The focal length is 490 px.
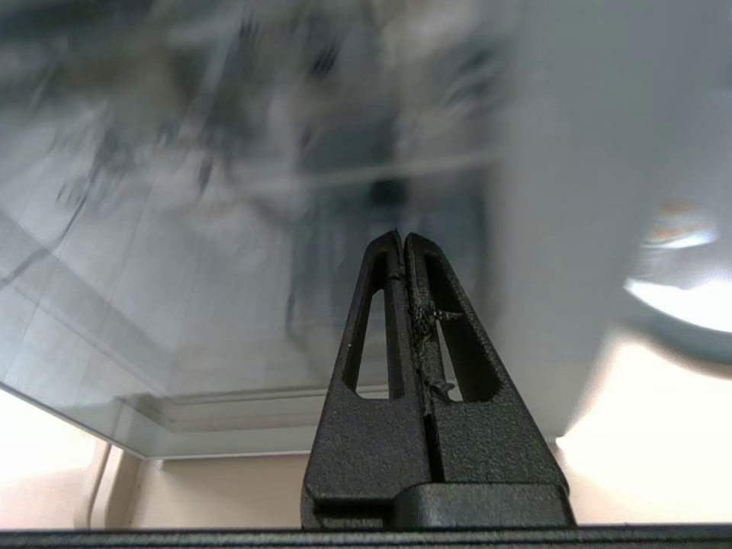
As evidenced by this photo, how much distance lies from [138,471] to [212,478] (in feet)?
0.26

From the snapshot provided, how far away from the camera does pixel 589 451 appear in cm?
40.2

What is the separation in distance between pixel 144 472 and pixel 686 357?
0.50m

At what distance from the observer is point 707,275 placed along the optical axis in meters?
0.46

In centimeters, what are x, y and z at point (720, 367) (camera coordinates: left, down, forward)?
(-29.8, 7.8, 41.7)

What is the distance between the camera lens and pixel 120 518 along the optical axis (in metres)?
0.44

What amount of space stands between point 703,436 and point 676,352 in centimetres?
6.9

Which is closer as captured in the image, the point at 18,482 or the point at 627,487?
the point at 627,487

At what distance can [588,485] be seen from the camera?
0.39m

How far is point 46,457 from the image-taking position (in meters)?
0.50

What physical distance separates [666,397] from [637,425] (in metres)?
0.04

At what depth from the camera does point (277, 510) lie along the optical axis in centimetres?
42.3

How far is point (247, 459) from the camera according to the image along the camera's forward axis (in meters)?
0.45

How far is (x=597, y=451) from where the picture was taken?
1.312ft

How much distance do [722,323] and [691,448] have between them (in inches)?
4.04

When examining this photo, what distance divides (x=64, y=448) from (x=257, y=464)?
8.40 inches

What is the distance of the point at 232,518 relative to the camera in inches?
16.71

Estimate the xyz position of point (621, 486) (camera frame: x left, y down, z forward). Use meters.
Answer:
(-0.198, 0.164, 0.384)

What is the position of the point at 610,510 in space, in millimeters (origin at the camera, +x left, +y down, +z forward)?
(-185, 179, 375)
